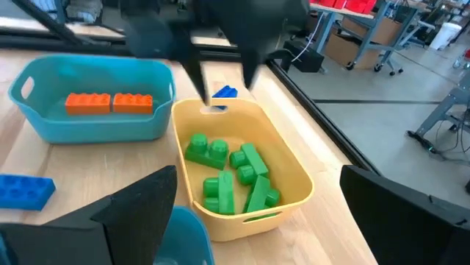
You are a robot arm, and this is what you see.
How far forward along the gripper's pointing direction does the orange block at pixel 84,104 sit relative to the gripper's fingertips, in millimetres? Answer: 270 mm
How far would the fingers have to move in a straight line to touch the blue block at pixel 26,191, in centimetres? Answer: 28.1 cm
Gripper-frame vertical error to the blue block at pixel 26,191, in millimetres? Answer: 93 mm down
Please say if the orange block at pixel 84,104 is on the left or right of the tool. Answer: left
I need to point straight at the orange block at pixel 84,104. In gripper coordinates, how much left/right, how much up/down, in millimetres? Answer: 254 mm left, 33 mm down
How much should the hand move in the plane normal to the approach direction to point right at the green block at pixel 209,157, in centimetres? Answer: 5.0 cm left, 9.9 cm down
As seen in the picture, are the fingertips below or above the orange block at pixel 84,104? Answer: below
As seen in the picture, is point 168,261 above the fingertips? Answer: no
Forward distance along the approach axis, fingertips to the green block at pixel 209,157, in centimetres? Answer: 21.6 cm
